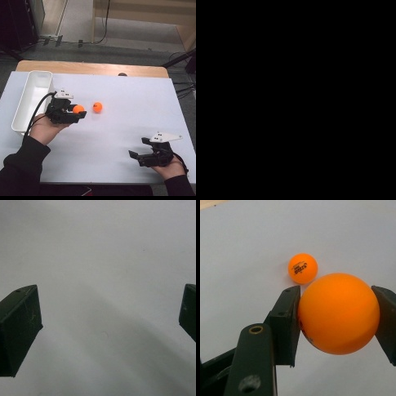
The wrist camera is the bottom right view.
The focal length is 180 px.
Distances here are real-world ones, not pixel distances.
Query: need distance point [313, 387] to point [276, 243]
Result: 21.4 cm.
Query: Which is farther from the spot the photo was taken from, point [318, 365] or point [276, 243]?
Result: Point [276, 243].
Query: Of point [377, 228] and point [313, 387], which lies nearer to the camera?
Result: Point [313, 387].
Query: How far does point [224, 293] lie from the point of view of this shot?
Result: 23.7 cm.
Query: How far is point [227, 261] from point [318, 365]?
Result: 18.6 cm.
